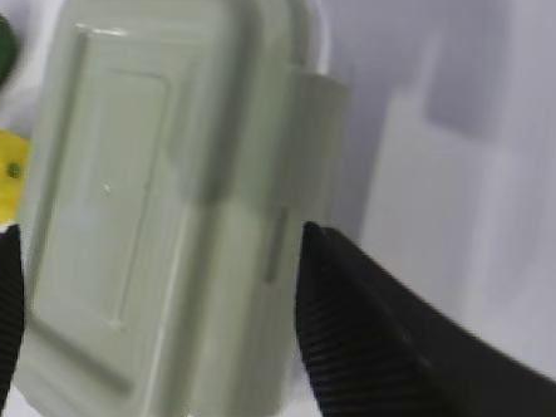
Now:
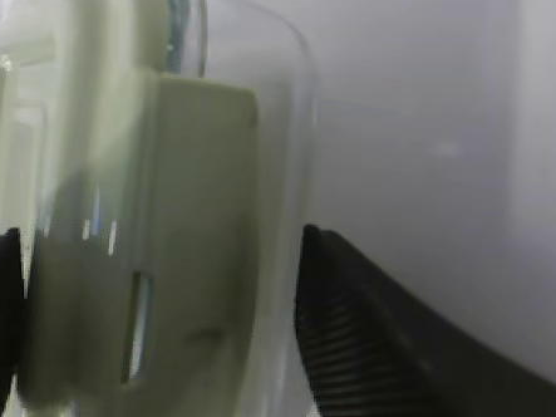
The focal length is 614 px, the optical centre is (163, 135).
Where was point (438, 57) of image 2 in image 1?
[452, 77]
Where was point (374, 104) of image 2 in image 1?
[396, 103]
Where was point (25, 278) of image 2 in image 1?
on the gripper
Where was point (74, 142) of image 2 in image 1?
[225, 112]
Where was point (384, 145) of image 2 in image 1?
[404, 132]
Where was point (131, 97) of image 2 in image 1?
[285, 84]
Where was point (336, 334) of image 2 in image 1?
on the gripper
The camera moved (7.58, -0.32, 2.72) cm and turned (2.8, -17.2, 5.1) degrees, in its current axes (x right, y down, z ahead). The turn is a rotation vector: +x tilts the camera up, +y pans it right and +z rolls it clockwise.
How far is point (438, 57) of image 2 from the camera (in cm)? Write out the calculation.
Same point in image 1: (452, 77)
Lens distortion: small
Without the rotation = (452, 77) rotated by (-2.8, 17.2, -5.1) degrees = (714, 57)
Shift in x = 714 - 438 = 276 px
Pixels from centre = 714 - 163 = 551 px
Depth = (focal length · move right - pixels from centre · move ahead) / shift = (614 · 7.58 - 551 · 2.72) / 276 = (4654.12 - 1498.72) / 276 = 3155.4 / 276 = 11.4 cm
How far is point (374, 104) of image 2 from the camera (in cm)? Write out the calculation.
Same point in image 1: (396, 103)
Lens distortion: small
Without the rotation = (396, 103) rotated by (-2.8, 17.2, -5.1) degrees = (638, 97)
Shift in x = 638 - 374 = 264 px
Pixels from centre = 638 - 163 = 475 px
Depth = (focal length · move right - pixels from centre · move ahead) / shift = (614 · 7.58 - 475 · 2.72) / 264 = (4654.12 - 1292) / 264 = 3362.12 / 264 = 12.7 cm
